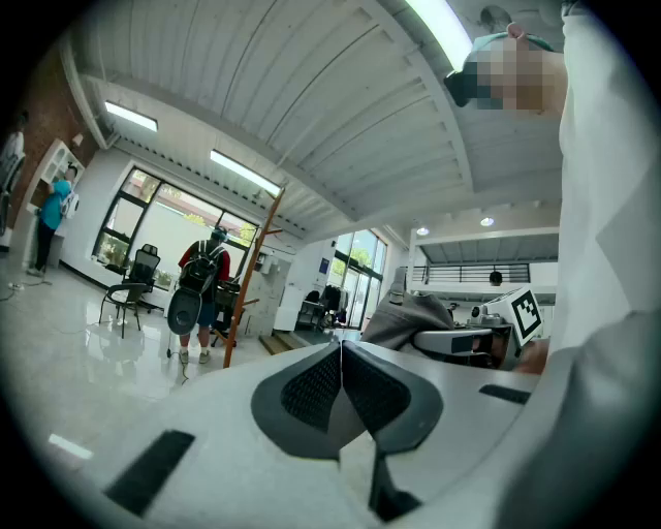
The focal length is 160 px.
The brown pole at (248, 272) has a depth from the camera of 0.77 m.
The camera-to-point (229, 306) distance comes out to 2.20 m.
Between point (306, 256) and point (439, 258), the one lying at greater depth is point (306, 256).
